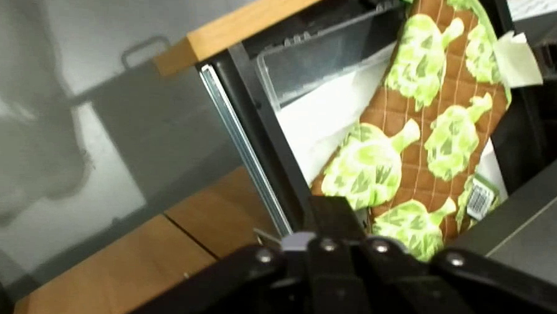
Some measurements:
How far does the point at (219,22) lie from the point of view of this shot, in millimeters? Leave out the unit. 338
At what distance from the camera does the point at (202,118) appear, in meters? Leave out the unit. 1.249
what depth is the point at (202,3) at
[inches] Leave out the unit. 48.2
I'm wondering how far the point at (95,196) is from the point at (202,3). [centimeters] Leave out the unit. 58.3
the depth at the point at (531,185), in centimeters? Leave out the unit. 41.4
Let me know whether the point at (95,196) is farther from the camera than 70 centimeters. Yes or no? Yes.
